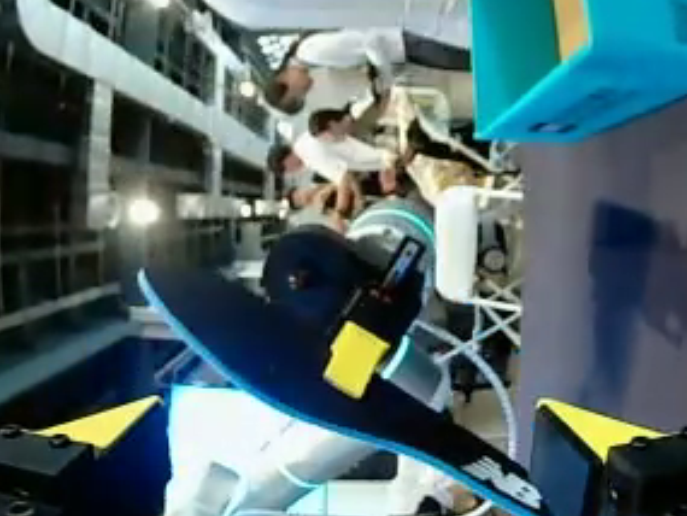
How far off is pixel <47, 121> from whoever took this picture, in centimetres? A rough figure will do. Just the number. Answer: 475
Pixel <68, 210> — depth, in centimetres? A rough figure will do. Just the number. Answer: 539
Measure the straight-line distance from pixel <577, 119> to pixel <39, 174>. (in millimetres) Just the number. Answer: 5632
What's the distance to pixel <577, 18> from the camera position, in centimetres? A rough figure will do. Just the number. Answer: 57
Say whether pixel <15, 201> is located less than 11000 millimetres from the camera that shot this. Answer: yes
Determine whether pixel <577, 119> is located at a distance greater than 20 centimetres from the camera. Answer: yes
